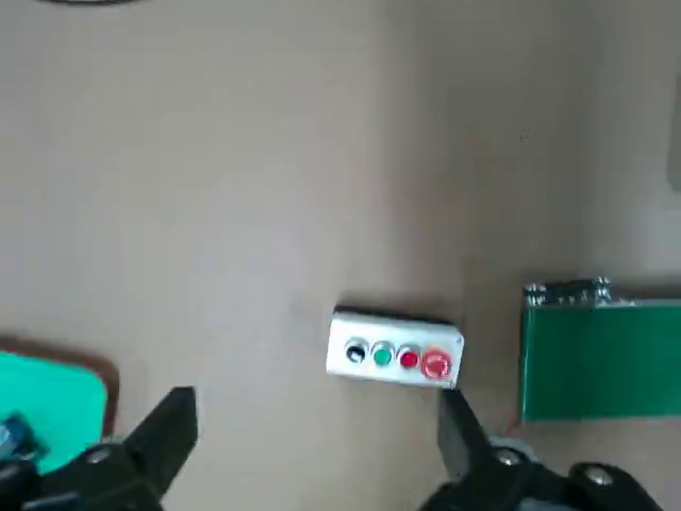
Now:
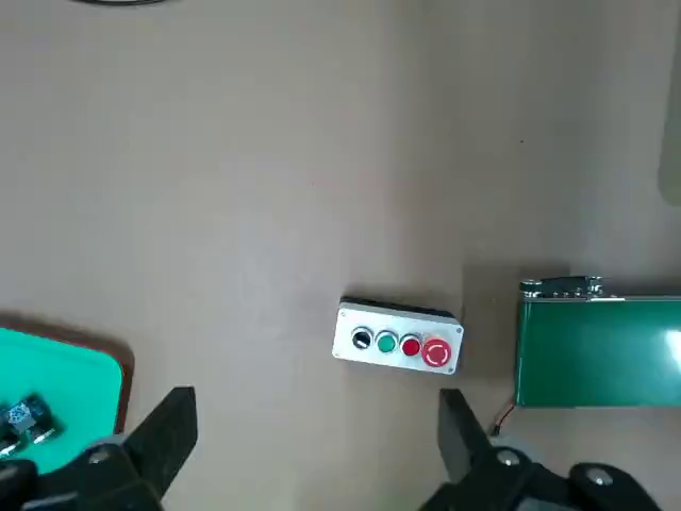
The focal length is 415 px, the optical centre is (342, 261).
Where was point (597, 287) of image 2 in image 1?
[604, 292]
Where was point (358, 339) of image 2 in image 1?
[352, 351]
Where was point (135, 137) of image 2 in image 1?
[115, 144]
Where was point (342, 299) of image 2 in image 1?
[334, 310]
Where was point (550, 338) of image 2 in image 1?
[556, 347]
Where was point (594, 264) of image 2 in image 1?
[600, 268]
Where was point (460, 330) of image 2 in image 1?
[460, 340]
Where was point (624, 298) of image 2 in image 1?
[633, 303]
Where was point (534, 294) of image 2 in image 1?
[538, 300]
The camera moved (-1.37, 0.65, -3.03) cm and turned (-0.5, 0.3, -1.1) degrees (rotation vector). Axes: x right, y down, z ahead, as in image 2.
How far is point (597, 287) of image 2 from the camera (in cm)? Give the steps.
In image 1: (604, 292)
Lens distortion: small
With the camera's turn undone = (604, 292) rotated by (0.5, -0.3, 1.1) degrees = (600, 293)
Shift in y = 293 - 287 = 6 px, too small to triangulate
Estimated depth: about 57.5 cm
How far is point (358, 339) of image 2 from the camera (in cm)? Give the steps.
In image 1: (352, 351)
Lens distortion: small
With the camera's turn undone = (352, 351) rotated by (0.5, -0.3, 1.1) degrees = (348, 347)
Shift in x = 348 - 358 = -10 px
Pixels from centre = 348 - 342 = 6 px
Depth = (focal length * move right - pixels from centre * move ahead) / shift = (415 * (-1.37) - 6 * (-3.03)) / (-10) = (-568.55 - (-18.18)) / (-10) = -550.37 / (-10) = 55.0 cm
